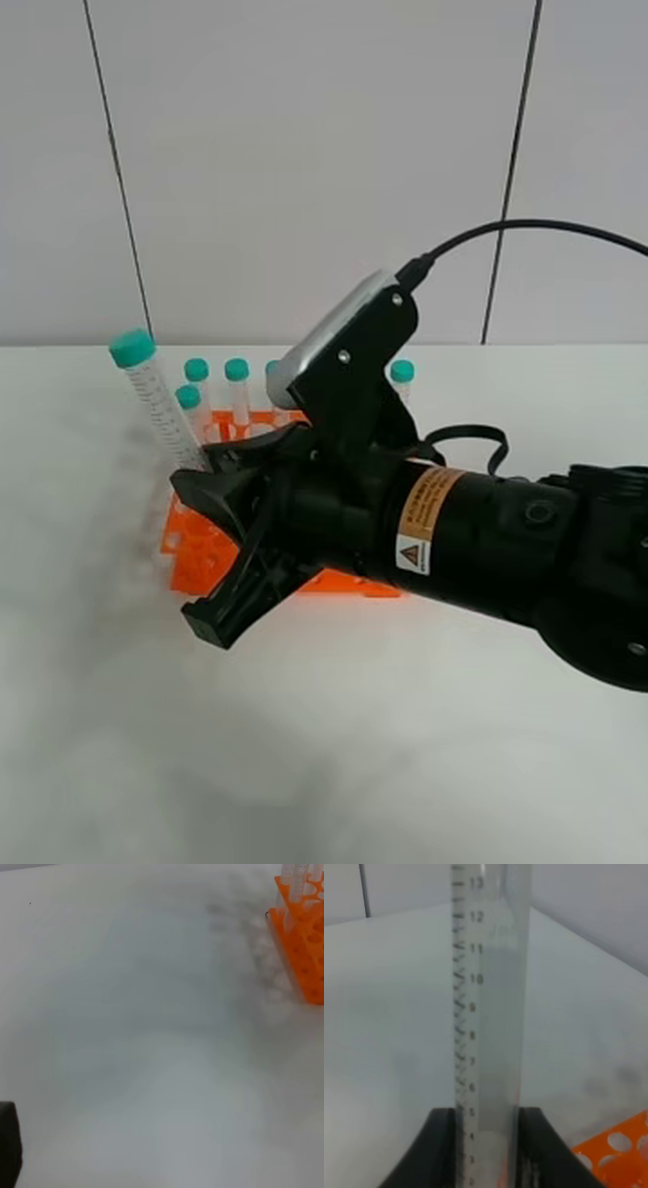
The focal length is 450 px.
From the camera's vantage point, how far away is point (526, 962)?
578 millimetres

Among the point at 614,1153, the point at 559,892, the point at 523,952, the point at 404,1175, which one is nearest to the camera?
the point at 404,1175

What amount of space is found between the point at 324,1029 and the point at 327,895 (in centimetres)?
25.3

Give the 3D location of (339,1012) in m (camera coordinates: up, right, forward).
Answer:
(0.015, -0.163, 0.495)

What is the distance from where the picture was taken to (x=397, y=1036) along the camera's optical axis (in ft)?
1.546

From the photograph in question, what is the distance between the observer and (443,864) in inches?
27.23

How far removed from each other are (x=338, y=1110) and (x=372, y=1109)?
29 mm

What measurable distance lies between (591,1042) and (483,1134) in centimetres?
40.2

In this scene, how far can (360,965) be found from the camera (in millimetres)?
576

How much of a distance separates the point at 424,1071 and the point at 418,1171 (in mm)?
354

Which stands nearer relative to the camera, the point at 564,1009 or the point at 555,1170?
the point at 555,1170

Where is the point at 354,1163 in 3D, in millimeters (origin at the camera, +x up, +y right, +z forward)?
(-107, -103, 348)

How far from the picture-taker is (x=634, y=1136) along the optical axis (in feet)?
1.056

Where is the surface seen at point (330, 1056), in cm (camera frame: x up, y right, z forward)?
(-3.0, -15.3, 44.0)

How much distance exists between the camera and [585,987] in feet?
1.888

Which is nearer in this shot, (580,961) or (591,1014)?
(591,1014)

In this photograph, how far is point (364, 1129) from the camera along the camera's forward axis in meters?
0.374

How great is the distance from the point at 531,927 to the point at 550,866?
9.9 centimetres

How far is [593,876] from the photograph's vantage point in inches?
24.99

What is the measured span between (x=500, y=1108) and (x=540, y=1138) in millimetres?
12

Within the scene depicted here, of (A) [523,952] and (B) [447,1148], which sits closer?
(B) [447,1148]

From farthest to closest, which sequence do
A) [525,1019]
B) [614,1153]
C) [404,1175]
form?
[525,1019]
[614,1153]
[404,1175]

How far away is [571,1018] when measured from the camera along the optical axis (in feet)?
1.707
